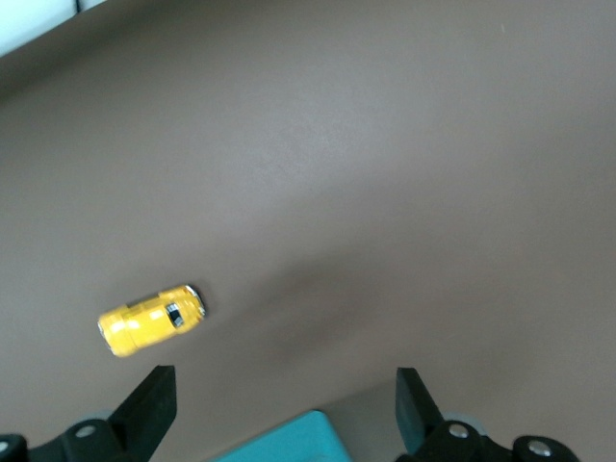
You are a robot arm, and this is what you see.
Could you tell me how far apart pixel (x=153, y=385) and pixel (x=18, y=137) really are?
37.6 cm.
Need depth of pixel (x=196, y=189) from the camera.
39.0 cm.
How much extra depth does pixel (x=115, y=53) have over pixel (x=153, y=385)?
23.8 cm.
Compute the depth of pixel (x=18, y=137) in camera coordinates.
37.5 cm.
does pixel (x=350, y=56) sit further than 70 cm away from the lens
Nope.
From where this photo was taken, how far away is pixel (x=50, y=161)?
38.0 cm.
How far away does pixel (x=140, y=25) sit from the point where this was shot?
36.6 cm.
